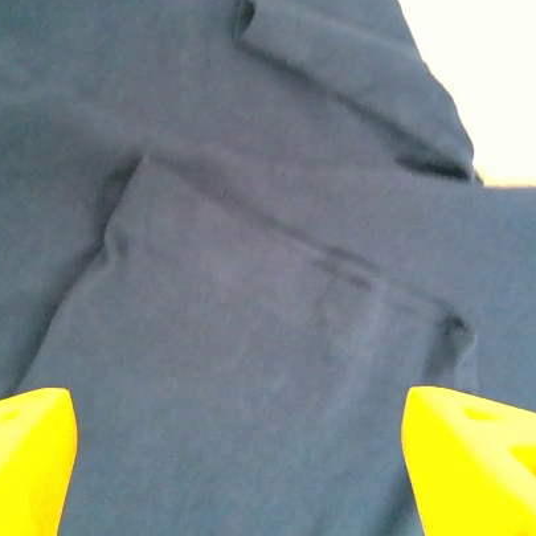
In the left-right direction, the cloth @ (256, 339) is displaced from the claw by 0.007 m to the right.
